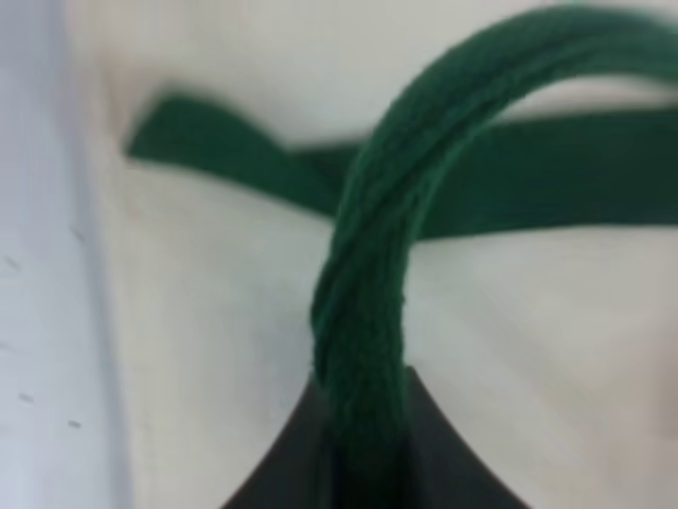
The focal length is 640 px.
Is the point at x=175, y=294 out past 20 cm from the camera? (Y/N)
Y
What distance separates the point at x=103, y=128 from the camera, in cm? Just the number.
27.5
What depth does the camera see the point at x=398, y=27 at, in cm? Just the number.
26.6
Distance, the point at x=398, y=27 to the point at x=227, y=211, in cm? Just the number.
10.5
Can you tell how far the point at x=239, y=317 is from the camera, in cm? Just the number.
28.7
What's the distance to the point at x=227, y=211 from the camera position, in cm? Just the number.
27.9
